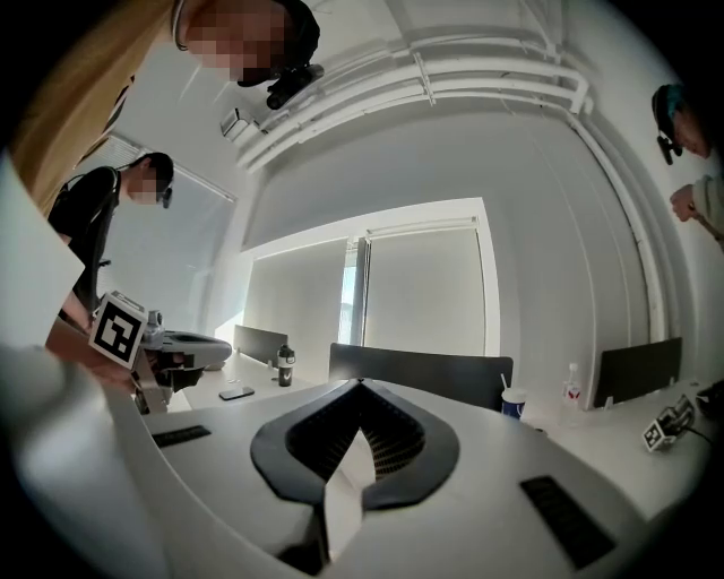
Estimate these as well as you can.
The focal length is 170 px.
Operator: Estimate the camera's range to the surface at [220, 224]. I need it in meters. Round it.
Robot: Approximately 1.44 meters.
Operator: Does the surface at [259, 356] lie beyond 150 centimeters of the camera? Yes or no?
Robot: No.
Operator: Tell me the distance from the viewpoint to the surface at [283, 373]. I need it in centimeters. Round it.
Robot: The depth is 77 centimeters.
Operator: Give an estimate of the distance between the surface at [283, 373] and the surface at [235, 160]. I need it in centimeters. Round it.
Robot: I get 245 centimeters.
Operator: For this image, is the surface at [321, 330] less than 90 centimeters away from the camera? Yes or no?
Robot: No.
